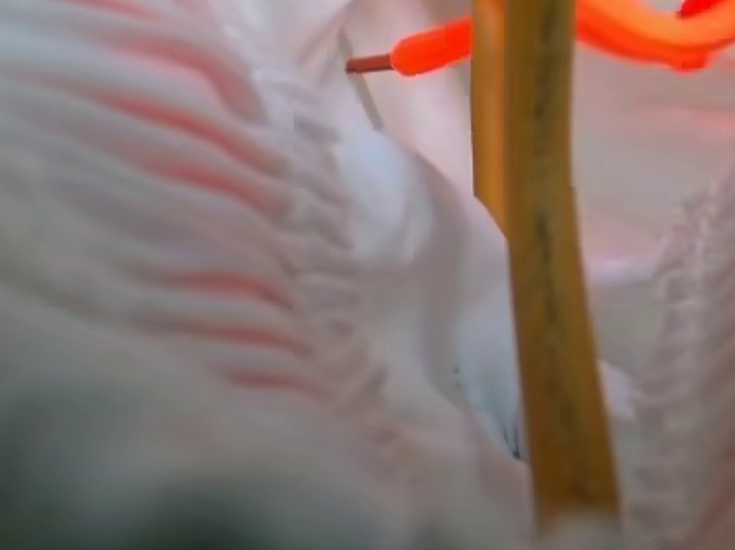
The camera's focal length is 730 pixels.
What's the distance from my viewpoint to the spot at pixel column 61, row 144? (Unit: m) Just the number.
0.085
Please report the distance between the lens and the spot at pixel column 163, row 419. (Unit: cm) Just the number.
6.7
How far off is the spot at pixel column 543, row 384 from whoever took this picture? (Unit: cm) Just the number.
7.9
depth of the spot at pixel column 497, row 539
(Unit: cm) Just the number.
6.3
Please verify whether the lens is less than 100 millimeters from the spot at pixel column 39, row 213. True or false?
true
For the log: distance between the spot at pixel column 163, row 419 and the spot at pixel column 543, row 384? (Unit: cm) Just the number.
3.9
